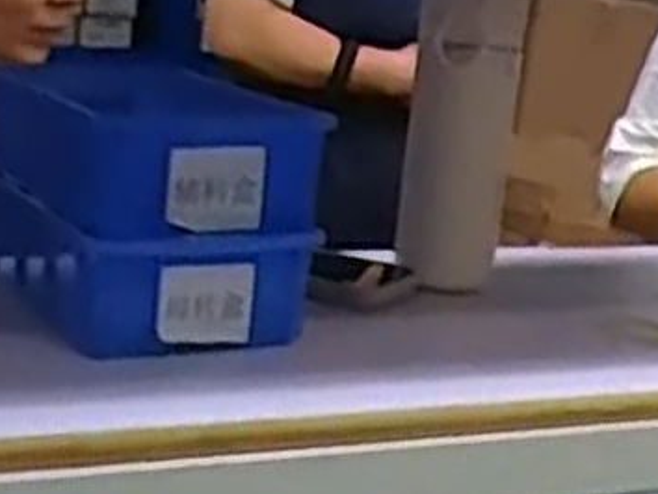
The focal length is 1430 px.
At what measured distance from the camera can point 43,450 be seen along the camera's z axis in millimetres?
603

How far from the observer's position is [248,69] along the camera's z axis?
1700 millimetres

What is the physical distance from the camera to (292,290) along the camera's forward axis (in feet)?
2.39

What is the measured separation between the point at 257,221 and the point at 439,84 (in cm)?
19.4

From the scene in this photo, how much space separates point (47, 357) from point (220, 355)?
3.53 inches

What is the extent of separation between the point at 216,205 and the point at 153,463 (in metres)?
0.14

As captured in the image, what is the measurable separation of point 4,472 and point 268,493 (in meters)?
0.44

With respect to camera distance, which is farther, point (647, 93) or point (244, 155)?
point (647, 93)

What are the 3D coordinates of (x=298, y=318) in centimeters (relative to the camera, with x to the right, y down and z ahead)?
(-1.6, 3.7, 74.7)

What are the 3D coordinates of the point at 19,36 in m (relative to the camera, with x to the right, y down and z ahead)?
(-0.271, -0.184, 1.248)

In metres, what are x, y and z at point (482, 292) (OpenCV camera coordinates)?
(0.099, 0.030, 0.925)

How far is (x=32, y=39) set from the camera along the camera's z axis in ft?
4.03

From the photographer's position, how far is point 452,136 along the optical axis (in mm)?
861

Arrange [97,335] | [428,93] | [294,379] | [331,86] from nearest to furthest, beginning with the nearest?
[97,335] < [294,379] < [428,93] < [331,86]

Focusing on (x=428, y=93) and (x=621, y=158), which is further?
(x=621, y=158)

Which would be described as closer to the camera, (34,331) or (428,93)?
(34,331)

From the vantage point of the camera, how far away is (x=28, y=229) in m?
0.77

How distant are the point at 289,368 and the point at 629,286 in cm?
31.4

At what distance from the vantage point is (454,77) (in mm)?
853

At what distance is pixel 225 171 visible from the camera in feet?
2.27

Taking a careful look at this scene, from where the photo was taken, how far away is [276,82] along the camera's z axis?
5.597 ft

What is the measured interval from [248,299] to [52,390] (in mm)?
107

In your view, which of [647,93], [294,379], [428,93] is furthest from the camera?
[647,93]
